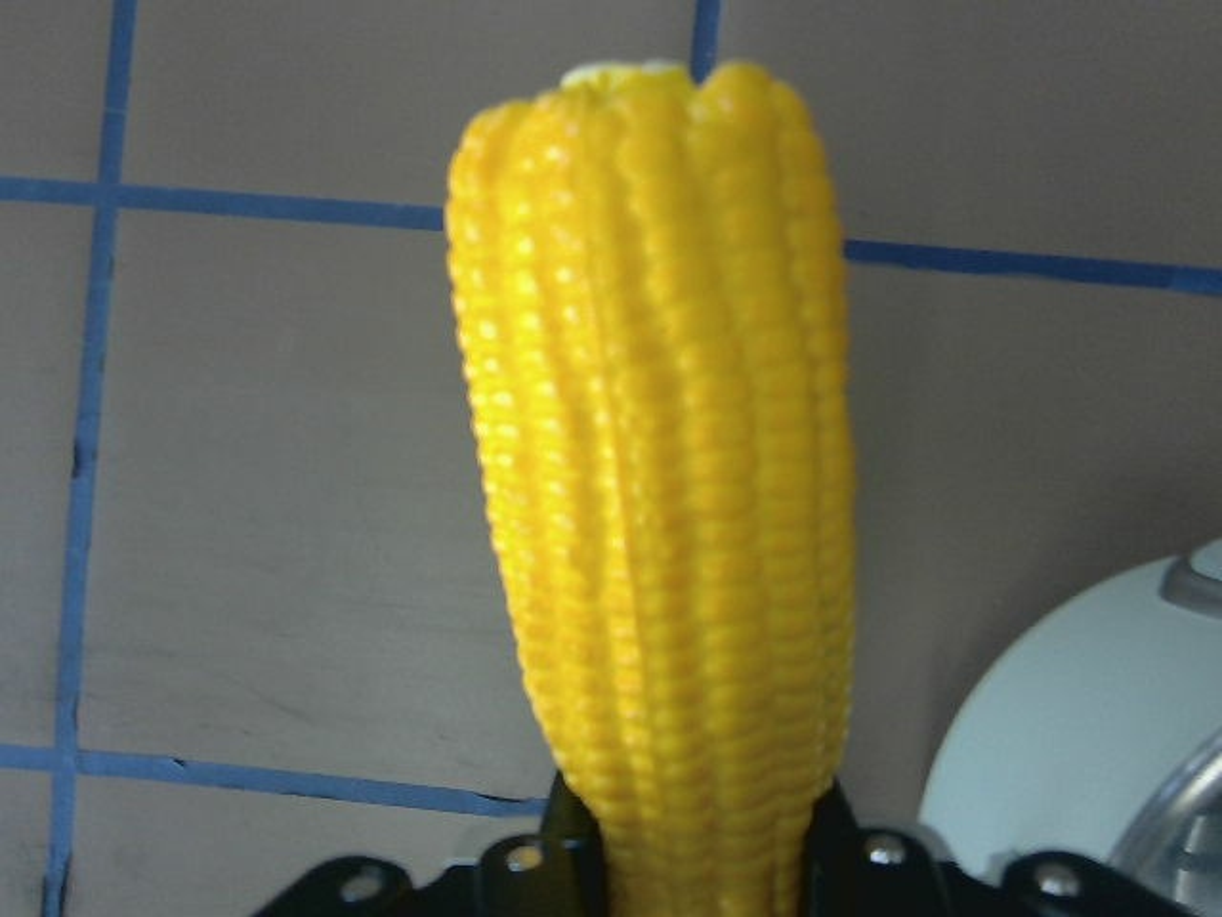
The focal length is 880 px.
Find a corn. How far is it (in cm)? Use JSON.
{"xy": [646, 266], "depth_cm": 9.8}
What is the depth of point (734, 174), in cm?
9.8
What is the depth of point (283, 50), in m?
0.35
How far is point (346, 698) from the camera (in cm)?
36.4
